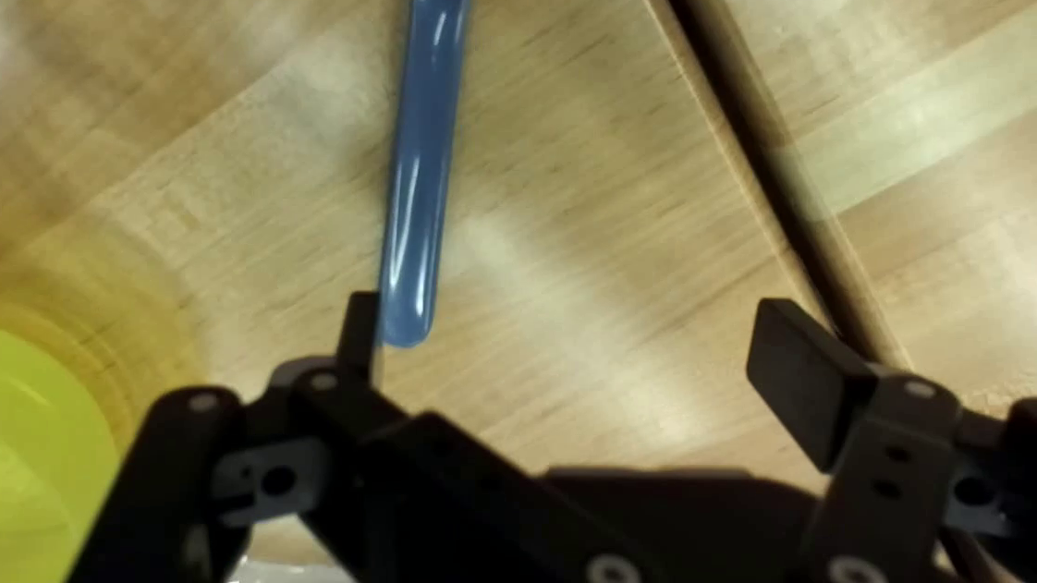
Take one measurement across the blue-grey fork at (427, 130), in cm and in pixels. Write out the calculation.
Physical span ≈ 1.5 cm
Edge pixels: (397, 128), (453, 133)
Span in the image = √((453 - 397)² + (133 - 128)²) = 56 px
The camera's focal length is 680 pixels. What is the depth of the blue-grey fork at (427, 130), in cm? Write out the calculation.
Distance from the camera = focal length · physical span / span in the image = 680 · 1.5 / 56 = 18.2 cm
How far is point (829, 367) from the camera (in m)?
0.129
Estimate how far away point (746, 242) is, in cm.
19.9
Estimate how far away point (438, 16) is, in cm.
17.4
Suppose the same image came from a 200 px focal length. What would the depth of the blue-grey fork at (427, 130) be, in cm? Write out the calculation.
Distance from the camera = focal length · physical span / span in the image = 200 · 1.5 / 56 = 5.4 cm
